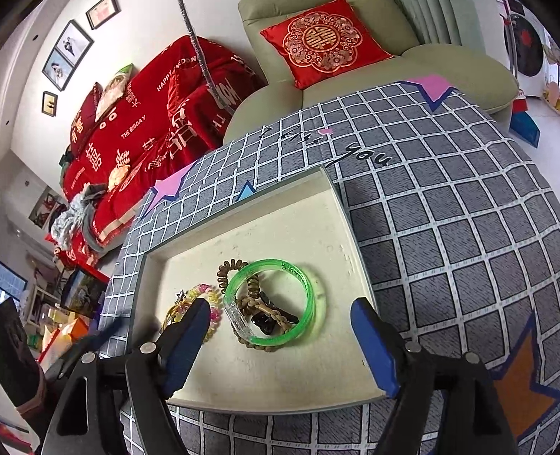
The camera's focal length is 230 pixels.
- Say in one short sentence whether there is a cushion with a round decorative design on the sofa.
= Yes, a cushion with a round decorative design is on the sofa.
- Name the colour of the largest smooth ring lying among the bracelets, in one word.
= Green
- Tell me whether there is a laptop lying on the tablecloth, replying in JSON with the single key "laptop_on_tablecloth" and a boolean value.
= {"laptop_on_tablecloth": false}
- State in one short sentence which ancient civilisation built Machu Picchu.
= The Inca civilisation built Machu Picchu.
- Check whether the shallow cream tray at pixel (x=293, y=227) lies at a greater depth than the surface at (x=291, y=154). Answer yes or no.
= No
